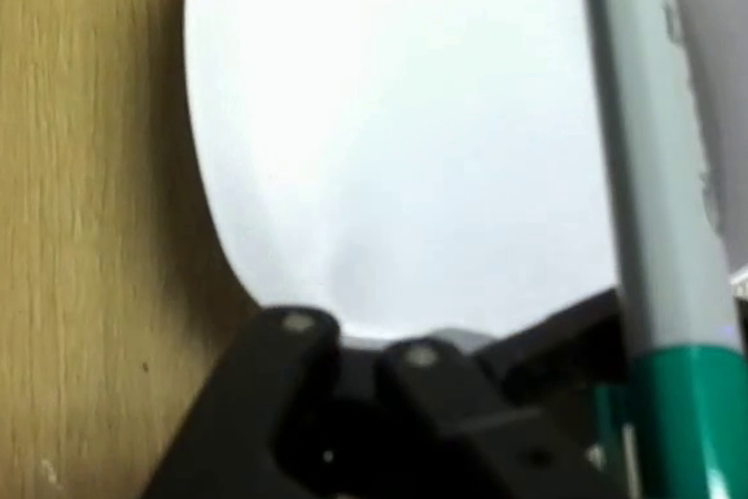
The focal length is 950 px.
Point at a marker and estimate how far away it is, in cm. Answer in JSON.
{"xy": [699, 443], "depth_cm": 12.0}
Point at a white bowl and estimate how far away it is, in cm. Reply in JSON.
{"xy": [394, 117], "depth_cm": 33.5}
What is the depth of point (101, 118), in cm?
33.5
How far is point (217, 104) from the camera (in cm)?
29.1
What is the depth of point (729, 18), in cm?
31.1
